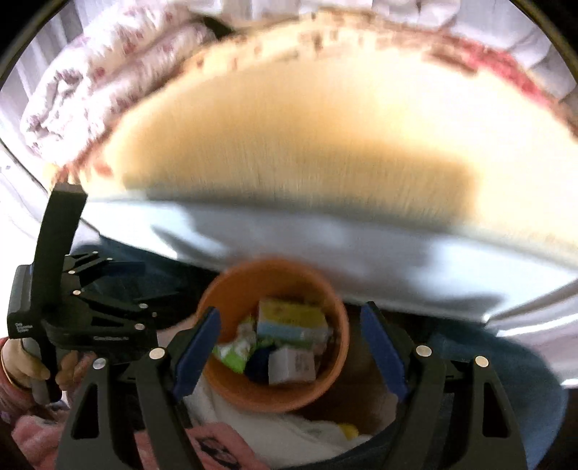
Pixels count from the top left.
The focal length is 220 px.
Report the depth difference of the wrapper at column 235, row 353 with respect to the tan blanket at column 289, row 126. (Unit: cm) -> In this image, the wrapper at column 235, row 353 is behind the tan blanket at column 289, row 126 by roughly 27.0 cm.
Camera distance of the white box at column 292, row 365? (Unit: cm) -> Judging by eye, the white box at column 292, row 365 is 34.8 cm from the camera.
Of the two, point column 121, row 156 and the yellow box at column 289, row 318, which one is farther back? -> Ranking point column 121, row 156 and the yellow box at column 289, row 318 by depth, the farther comes out as the yellow box at column 289, row 318.
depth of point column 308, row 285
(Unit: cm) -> Point column 308, row 285 has a depth from the camera of 37.5 cm.
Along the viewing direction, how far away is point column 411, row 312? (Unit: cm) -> Along the camera's viewing axis, point column 411, row 312 is 41.2 cm out.
